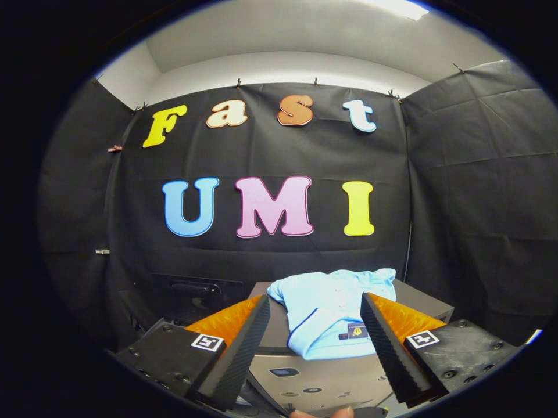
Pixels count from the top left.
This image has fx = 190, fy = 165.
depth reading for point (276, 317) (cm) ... 30
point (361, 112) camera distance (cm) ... 91
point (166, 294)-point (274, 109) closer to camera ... point (166, 294)
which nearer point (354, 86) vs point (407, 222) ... point (407, 222)
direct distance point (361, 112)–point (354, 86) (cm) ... 32
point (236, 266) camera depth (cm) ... 83
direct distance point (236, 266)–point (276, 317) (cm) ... 57
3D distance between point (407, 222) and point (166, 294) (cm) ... 115
